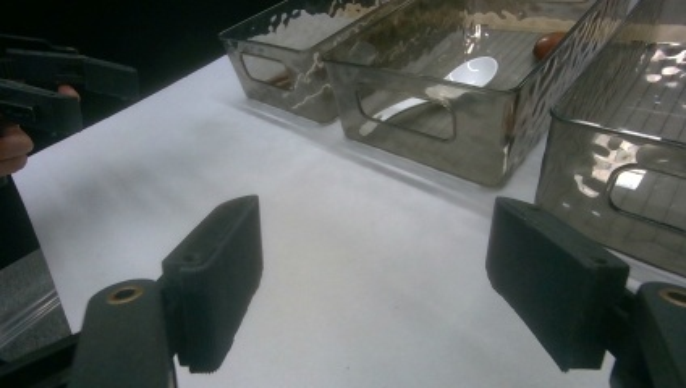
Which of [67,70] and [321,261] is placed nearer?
[321,261]

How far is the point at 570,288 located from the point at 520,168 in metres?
0.20

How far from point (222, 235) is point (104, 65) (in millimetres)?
281

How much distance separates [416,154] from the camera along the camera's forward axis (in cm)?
27.0

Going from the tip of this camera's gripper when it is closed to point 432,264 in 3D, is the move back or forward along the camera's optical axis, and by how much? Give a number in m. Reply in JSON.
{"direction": "forward", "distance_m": 0.100}

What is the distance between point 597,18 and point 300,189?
0.26 metres

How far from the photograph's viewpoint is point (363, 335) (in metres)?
0.19

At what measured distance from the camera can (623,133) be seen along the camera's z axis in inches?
5.90

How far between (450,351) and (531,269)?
0.12 m

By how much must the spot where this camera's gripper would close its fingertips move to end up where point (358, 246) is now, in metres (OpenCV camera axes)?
(0.002, 0.028, 0.122)

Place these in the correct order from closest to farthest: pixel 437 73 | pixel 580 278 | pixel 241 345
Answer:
1. pixel 580 278
2. pixel 241 345
3. pixel 437 73

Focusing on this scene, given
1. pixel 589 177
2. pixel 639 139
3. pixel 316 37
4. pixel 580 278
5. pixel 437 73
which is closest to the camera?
pixel 580 278

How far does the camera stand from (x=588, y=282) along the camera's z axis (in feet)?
0.21

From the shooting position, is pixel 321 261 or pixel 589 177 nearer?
pixel 589 177

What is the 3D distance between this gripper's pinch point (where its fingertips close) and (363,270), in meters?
0.12

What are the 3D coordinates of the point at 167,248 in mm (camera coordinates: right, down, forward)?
(-136, 42, 271)

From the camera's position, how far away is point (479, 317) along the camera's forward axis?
0.18 meters

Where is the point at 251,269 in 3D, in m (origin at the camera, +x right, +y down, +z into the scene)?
(-0.022, 0.018, 0.086)

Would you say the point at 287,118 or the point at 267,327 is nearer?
the point at 267,327

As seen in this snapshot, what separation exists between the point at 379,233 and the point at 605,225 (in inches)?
4.99

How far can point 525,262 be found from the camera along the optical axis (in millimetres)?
82

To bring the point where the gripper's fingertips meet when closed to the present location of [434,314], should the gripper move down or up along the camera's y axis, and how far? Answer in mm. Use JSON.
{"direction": "down", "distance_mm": 59}

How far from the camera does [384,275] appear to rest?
0.704 feet

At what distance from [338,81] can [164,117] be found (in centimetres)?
27.4

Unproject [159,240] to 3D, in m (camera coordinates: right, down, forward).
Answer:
(-0.147, 0.037, 0.281)

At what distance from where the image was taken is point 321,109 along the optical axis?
337 millimetres

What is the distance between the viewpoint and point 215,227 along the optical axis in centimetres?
7.8
